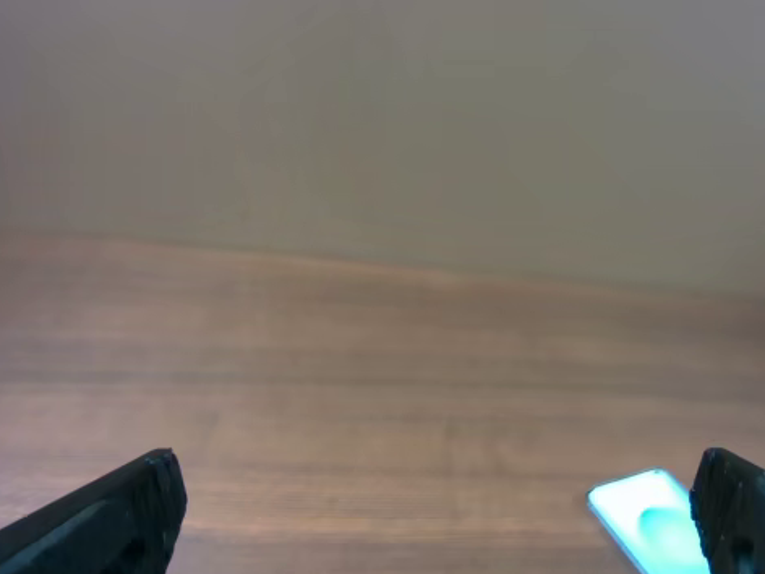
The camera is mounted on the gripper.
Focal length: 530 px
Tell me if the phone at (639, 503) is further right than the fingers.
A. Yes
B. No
A
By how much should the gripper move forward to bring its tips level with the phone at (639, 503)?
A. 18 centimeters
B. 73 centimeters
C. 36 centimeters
A
